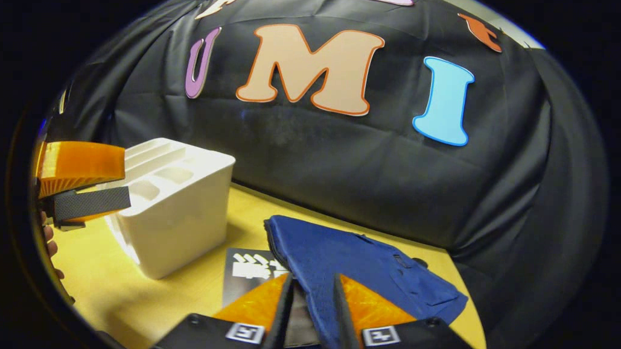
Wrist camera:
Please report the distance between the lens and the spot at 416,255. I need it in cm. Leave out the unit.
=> 45.7
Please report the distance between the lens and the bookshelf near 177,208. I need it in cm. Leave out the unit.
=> 23.5
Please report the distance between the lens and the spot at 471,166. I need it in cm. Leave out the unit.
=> 38.3
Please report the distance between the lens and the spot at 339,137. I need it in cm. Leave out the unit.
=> 50.4
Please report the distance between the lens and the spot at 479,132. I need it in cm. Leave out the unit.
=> 34.7
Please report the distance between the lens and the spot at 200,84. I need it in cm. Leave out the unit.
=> 51.4
